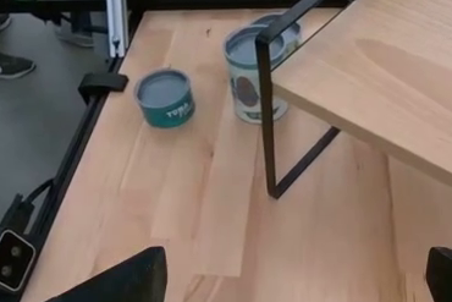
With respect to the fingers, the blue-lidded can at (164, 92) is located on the left.
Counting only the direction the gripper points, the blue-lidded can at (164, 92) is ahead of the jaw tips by 361 mm.
